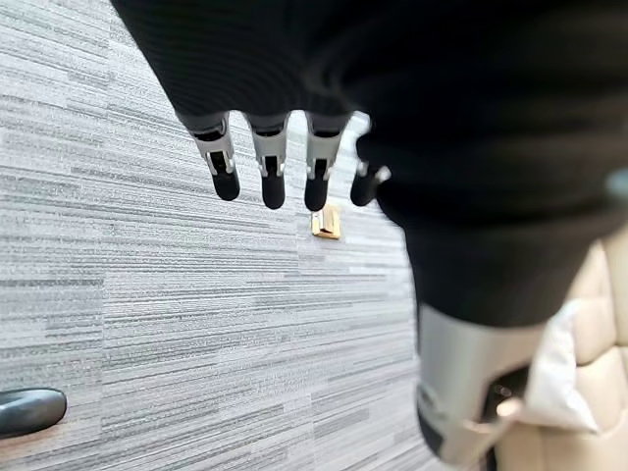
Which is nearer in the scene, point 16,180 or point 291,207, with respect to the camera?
point 16,180

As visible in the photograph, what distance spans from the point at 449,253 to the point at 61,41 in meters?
0.774

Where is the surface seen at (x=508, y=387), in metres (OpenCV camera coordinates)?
(0.046, 0.032, 0.074)

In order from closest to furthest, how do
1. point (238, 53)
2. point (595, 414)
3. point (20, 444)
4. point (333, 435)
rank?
1. point (238, 53)
2. point (20, 444)
3. point (333, 435)
4. point (595, 414)

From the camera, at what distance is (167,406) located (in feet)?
1.862

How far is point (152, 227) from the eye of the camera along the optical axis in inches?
22.99

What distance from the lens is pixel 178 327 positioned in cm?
59.3

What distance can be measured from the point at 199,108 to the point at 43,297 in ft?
1.884

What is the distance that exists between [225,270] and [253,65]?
24.60 inches

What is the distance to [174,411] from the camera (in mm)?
574

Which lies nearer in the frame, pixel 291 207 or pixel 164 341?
pixel 164 341

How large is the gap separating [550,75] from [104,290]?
63.9 centimetres

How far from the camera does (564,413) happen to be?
1.061 metres

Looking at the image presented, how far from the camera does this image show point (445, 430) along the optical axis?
0.085m

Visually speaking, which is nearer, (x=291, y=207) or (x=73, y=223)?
(x=73, y=223)

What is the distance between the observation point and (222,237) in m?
0.664

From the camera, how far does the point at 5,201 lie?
1.557 feet

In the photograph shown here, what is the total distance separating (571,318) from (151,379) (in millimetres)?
1260

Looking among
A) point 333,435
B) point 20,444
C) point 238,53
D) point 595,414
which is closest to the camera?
point 238,53

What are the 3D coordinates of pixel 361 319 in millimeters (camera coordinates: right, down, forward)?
(117, 189, 873)

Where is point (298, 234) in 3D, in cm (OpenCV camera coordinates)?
(-5.6, -4.9, 78.3)

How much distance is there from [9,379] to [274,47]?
0.636m

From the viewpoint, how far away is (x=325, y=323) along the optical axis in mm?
799
